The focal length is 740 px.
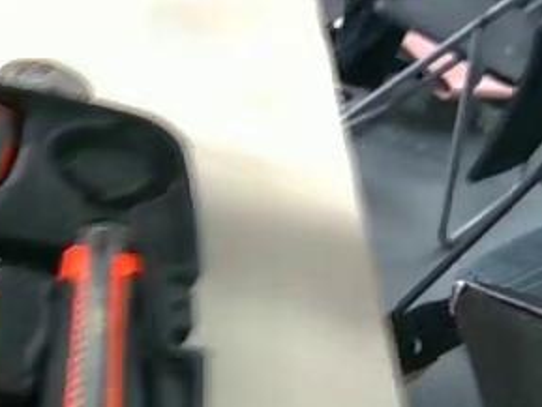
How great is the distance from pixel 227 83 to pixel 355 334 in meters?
0.178

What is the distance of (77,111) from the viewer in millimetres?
319

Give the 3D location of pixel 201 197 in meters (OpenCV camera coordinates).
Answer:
(-0.032, -0.002, 0.340)

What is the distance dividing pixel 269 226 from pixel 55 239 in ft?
0.340

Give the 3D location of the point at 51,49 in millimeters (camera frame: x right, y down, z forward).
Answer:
(-114, -80, 381)

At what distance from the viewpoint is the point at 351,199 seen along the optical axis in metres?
0.378

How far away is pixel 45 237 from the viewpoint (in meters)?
0.274

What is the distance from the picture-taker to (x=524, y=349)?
0.092 metres

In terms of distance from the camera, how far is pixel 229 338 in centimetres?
28.4

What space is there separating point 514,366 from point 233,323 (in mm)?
204

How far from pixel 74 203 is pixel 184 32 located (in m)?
0.191

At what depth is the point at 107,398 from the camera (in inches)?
8.87

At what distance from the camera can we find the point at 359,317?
0.316 metres

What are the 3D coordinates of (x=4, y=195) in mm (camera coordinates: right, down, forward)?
(-103, -3, 278)

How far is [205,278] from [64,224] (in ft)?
0.202

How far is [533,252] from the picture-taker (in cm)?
99.2

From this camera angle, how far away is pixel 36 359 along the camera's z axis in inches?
9.00

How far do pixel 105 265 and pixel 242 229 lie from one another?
0.080m
